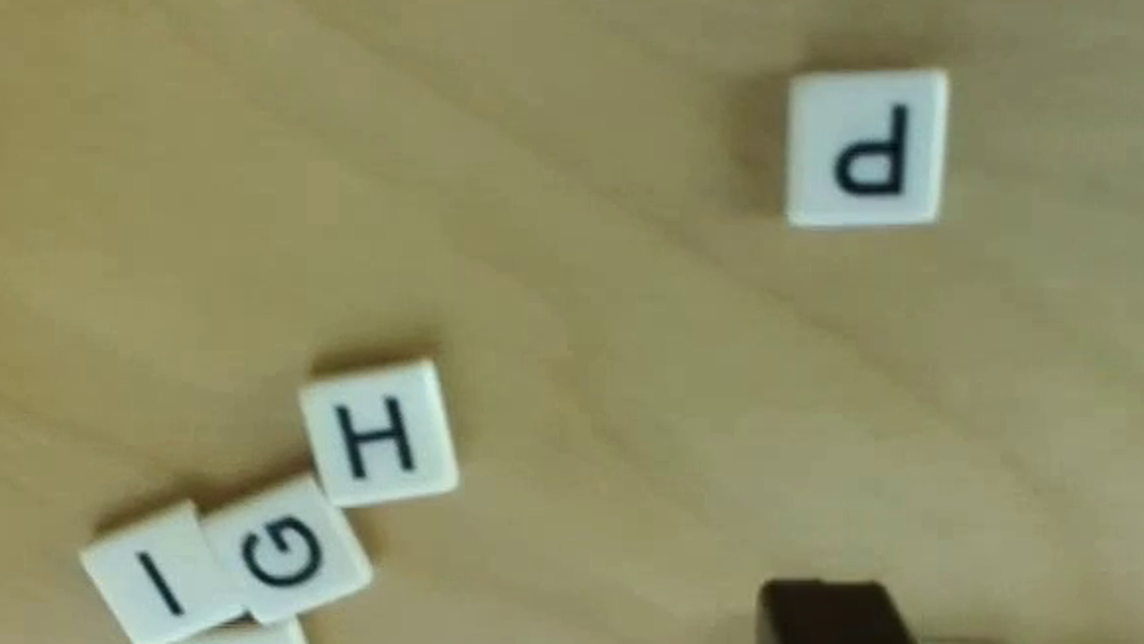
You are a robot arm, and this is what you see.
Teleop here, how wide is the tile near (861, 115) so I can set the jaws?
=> About 1.9 centimetres.
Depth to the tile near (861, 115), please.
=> About 17.9 centimetres.
